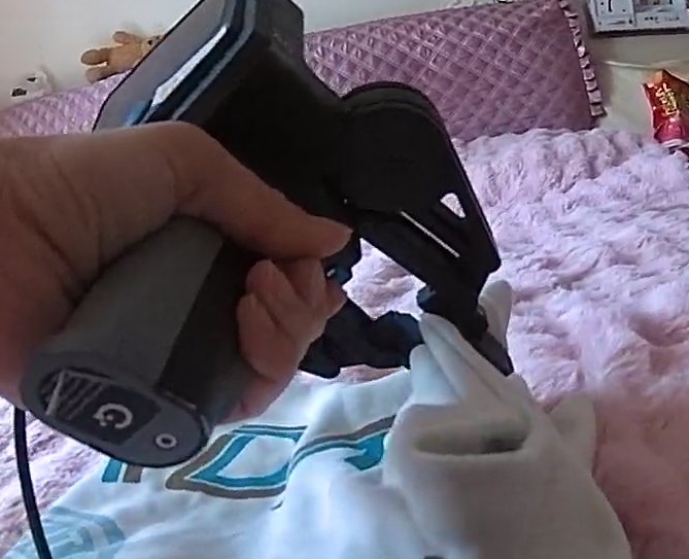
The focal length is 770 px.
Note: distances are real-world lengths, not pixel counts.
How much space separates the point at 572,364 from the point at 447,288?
0.194 m

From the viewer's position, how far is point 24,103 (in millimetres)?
2198

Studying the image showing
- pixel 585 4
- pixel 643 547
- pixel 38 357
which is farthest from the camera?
pixel 585 4

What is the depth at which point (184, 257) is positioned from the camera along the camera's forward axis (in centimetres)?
19.7

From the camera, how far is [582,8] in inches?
78.71

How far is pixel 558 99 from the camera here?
192.1 cm

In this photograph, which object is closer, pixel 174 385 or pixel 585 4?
pixel 174 385

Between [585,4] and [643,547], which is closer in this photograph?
[643,547]

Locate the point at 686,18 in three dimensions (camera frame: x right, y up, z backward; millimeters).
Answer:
(915, 764, -1919)

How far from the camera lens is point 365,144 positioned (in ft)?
0.813

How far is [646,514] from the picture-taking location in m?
0.264

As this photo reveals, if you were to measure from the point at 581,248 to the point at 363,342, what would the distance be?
638 millimetres

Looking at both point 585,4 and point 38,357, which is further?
point 585,4

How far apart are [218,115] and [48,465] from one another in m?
0.295

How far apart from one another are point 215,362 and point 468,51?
1.902 meters

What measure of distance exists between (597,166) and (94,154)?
1459 mm

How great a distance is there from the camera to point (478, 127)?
1944mm

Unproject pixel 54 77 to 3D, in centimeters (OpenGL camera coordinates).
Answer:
(-96.3, 67.9, -235.3)

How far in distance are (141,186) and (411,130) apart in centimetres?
9.8

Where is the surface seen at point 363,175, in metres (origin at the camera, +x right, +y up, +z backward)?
(0.006, 0.034, -0.253)

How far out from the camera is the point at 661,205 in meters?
1.106

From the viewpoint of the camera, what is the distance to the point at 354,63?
6.598 feet

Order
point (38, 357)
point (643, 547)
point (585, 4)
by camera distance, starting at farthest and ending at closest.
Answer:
point (585, 4)
point (643, 547)
point (38, 357)
